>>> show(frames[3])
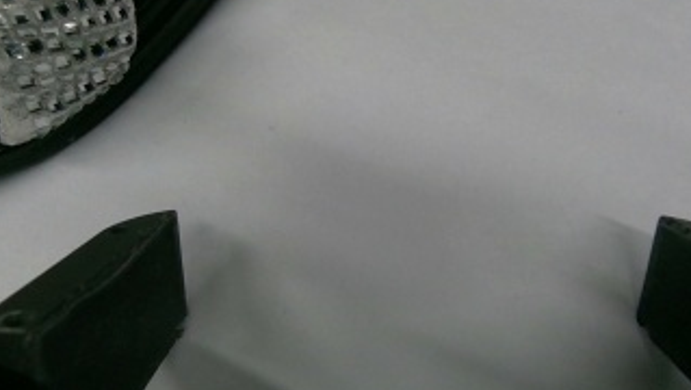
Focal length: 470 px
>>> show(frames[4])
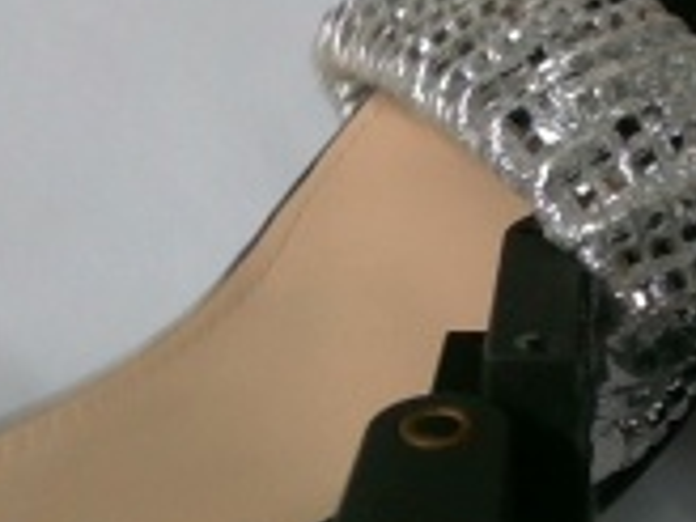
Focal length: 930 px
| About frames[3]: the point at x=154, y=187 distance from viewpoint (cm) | 11.2 |
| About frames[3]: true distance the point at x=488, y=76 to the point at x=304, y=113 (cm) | 4.9 |
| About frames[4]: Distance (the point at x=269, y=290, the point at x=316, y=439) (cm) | 3.4 |
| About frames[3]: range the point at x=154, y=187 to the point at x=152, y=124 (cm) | 1.8 |
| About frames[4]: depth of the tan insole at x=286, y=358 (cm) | 16.1 |
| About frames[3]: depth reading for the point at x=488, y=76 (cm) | 12.1 |
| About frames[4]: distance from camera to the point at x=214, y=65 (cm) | 20.9 |
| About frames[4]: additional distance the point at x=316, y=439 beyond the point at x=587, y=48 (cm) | 4.4 |
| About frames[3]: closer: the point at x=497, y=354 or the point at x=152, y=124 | point at x=497, y=354 |
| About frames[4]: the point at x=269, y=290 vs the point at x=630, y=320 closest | point at x=630, y=320 |
